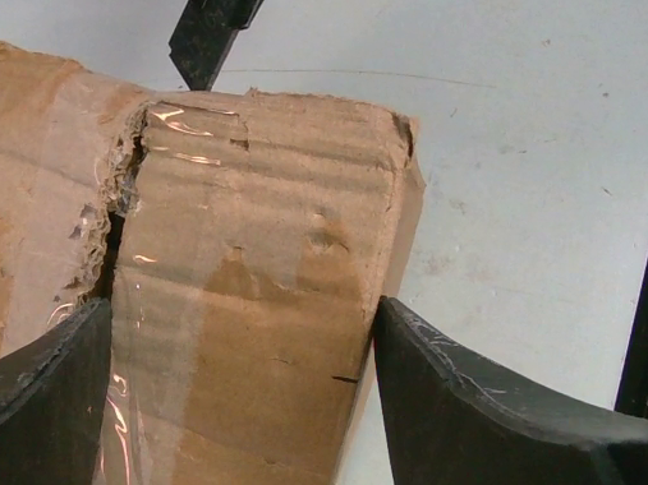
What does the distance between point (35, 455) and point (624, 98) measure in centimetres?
34.0

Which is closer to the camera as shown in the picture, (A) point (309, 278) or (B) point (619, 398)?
(A) point (309, 278)

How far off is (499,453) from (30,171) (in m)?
0.128

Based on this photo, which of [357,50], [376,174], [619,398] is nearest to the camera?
[376,174]

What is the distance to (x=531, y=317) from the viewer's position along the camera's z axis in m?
0.328

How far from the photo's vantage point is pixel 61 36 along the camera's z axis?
451 millimetres

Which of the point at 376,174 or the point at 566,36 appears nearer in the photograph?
the point at 376,174

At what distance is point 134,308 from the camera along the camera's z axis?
133 millimetres

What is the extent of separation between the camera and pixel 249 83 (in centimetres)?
39.2

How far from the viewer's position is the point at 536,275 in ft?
1.081

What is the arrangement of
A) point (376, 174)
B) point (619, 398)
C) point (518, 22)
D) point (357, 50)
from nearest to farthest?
point (376, 174) < point (619, 398) < point (518, 22) < point (357, 50)

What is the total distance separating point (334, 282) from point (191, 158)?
0.046 meters

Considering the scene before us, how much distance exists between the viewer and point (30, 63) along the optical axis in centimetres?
14.4

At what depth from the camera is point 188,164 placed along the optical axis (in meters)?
0.132

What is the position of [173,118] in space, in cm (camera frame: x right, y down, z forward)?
(-3.8, -3.1, 13.3)

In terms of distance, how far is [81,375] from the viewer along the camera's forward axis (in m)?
0.105

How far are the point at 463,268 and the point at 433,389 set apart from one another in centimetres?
24.9

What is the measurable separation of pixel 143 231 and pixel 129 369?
0.035 metres

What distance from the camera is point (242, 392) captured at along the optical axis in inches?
5.09

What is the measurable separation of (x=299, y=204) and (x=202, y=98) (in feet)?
0.119

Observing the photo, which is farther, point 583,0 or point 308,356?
point 583,0

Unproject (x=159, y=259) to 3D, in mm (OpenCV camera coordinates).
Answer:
(-41, 4, 132)

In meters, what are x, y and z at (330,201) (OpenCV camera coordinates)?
(0.001, -0.010, 0.128)
